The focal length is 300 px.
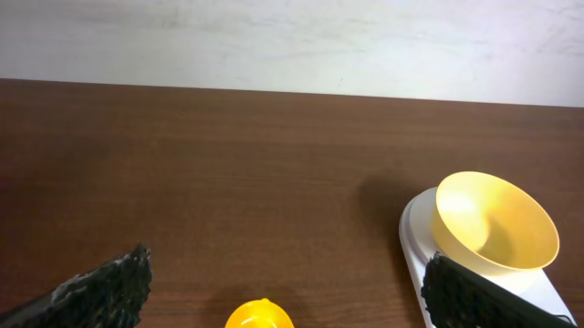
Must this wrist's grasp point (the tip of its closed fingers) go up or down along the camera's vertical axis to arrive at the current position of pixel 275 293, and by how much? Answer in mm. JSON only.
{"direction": "down", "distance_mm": 106}

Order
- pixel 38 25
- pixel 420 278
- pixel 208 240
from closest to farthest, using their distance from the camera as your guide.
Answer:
1. pixel 420 278
2. pixel 208 240
3. pixel 38 25

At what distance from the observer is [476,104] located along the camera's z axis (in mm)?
612

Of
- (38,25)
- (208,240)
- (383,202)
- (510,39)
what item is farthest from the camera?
(510,39)

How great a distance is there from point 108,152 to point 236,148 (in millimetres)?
192

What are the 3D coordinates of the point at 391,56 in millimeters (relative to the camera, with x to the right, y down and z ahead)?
(182, -199, 539)

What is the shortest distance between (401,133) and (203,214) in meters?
0.361

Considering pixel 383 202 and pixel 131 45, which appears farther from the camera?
pixel 131 45

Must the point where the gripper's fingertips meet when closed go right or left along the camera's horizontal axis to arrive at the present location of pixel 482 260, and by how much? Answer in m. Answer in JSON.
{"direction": "right", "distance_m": 0.179}

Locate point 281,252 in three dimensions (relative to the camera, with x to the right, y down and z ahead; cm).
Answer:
(-1.3, 10.5, 35.2)

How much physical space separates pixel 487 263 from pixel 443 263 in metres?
0.238

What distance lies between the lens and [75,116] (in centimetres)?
49.6

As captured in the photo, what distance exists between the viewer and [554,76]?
0.576 metres

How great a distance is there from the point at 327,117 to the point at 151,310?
39.9 centimetres

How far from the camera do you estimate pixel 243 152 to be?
465 mm

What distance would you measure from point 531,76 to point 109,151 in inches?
30.46

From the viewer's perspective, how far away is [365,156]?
0.480 meters

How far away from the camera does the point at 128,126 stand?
19.20 inches

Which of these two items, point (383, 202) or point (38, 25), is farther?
point (38, 25)

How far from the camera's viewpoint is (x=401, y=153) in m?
0.490

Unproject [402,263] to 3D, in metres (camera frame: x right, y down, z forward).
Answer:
(0.132, 0.119, 0.353)

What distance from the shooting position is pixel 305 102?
0.570m

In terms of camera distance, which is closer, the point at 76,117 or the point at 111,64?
the point at 76,117

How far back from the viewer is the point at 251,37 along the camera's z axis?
0.510 meters

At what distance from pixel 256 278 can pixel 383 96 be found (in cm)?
44.2

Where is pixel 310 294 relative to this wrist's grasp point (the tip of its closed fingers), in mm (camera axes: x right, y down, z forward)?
(21, 108, 226)

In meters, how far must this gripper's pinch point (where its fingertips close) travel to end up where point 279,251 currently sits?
0.268
